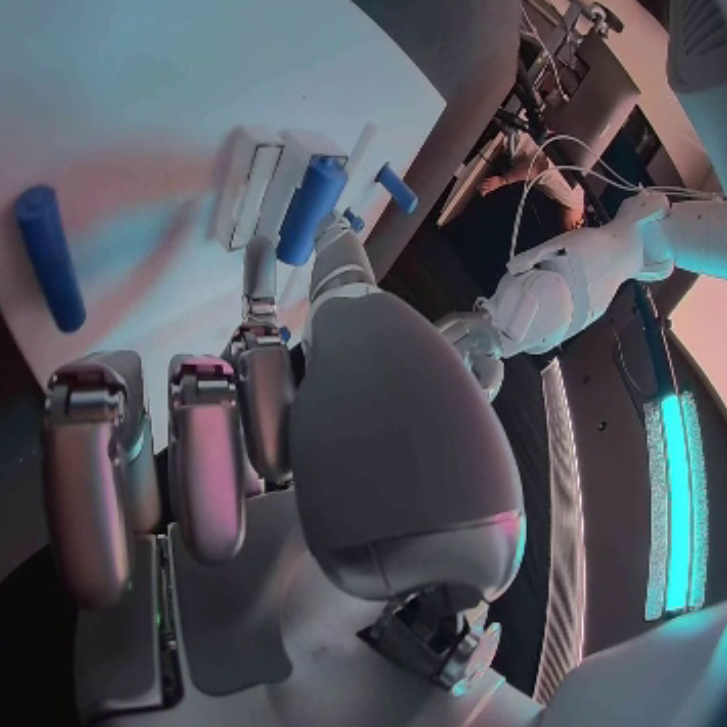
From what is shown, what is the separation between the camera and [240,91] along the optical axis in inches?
3.16

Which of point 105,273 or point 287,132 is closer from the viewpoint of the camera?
point 105,273

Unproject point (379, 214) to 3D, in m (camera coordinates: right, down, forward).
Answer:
(0.026, -0.156, 0.343)

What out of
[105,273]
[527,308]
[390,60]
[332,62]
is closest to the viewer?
[105,273]

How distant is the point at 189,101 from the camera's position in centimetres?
6.6

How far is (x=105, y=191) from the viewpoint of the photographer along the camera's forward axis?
60 mm

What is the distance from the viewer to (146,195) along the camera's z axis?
7.6 centimetres

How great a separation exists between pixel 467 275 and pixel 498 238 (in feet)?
1.390

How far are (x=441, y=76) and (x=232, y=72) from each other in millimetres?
234

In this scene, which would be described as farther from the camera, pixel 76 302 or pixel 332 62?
pixel 332 62

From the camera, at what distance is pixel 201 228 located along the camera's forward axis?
4.57 inches

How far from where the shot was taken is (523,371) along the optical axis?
2608mm

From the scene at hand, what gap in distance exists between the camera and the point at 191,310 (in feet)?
0.505

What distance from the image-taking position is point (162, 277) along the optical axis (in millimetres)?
113

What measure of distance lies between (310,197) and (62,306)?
0.413 feet

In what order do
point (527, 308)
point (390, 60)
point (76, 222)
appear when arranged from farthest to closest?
1. point (527, 308)
2. point (390, 60)
3. point (76, 222)

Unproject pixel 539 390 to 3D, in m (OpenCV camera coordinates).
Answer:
(1.922, 0.264, 2.736)

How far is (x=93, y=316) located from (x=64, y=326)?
1.11 inches

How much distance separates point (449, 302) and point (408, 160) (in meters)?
1.883

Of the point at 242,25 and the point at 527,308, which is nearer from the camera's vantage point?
the point at 242,25

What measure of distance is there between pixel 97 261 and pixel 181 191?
1.74 inches

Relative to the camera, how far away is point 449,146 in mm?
401

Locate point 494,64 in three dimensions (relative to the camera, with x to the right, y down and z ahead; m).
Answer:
(0.224, -0.351, 0.303)
